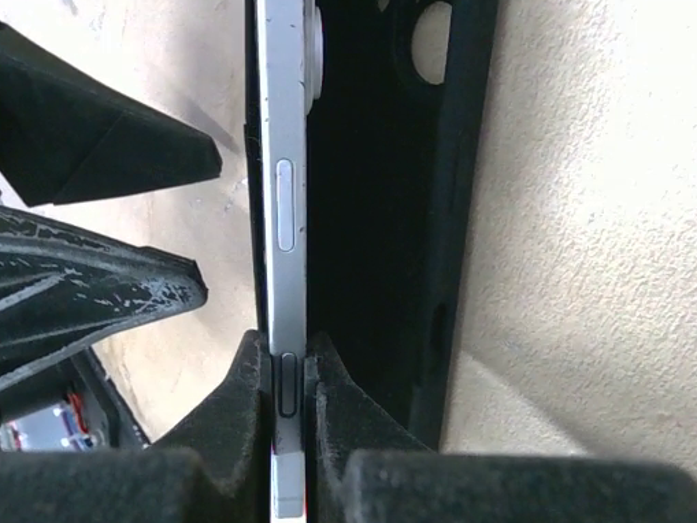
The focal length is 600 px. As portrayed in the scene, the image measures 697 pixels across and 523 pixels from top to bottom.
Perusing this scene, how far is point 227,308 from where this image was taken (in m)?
0.243

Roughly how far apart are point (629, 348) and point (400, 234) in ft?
0.186

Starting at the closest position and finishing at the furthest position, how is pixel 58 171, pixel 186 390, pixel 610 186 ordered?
pixel 610 186 → pixel 58 171 → pixel 186 390

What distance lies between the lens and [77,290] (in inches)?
5.91

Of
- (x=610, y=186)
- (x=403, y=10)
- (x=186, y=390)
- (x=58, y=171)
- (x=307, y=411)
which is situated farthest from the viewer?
(x=186, y=390)

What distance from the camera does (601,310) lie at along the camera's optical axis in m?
0.120

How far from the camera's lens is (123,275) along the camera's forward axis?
14.9 centimetres

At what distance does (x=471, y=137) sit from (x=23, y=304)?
12.1 cm

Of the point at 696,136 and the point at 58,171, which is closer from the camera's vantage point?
the point at 696,136

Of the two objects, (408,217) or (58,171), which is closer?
(408,217)

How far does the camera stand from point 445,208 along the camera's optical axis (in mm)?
137

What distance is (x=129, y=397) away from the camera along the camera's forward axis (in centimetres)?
39.5

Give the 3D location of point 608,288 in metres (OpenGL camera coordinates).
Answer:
(0.049, -0.005, -0.117)

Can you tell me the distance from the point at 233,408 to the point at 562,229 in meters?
0.073

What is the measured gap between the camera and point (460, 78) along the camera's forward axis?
0.125m

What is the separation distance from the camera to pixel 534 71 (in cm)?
11.7

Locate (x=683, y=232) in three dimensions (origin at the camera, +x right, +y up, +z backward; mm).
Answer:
(56, 5, -105)

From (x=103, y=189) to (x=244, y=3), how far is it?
0.078 meters

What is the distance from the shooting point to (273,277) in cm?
11.2

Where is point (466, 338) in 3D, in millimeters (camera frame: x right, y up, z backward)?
(28, -19, -148)

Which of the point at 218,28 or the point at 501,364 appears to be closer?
the point at 501,364

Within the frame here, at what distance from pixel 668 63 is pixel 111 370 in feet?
1.313
